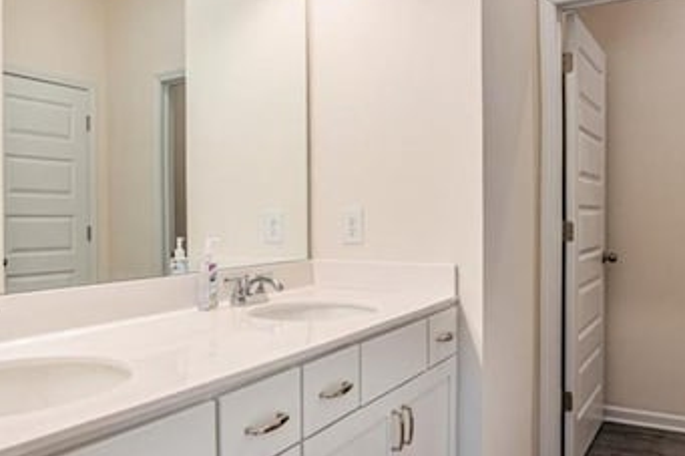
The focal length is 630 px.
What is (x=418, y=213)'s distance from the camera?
6.87ft

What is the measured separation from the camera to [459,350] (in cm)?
204

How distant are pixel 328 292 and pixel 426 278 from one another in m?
0.33

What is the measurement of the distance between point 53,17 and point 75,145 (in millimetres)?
303

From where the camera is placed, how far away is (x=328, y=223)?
2.26m

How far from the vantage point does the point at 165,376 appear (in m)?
0.97

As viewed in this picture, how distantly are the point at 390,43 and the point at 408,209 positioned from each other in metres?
0.56

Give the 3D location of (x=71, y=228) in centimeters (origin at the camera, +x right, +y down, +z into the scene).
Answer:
(-65, 0, 143)

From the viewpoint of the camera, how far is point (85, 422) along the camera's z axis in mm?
746

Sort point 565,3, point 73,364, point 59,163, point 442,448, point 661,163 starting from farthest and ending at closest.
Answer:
point 661,163, point 565,3, point 442,448, point 59,163, point 73,364

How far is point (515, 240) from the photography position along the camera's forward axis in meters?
2.32

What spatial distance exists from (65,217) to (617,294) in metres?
2.95

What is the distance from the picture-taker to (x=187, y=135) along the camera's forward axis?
1815mm

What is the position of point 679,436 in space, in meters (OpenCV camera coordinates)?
(1.62, 1.01, 3.29)

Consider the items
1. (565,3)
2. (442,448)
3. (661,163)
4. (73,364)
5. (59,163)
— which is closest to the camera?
(73,364)

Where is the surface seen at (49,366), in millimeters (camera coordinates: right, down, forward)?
(-544, 257, 1113)

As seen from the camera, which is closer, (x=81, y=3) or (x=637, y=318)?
(x=81, y=3)

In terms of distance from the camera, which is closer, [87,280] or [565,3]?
[87,280]

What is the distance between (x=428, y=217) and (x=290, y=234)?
1.60 ft

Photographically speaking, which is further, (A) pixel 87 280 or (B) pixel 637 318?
(B) pixel 637 318

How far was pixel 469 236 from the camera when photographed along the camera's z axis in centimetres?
201

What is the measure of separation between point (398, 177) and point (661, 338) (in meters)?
2.03

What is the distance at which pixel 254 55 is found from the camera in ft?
6.87
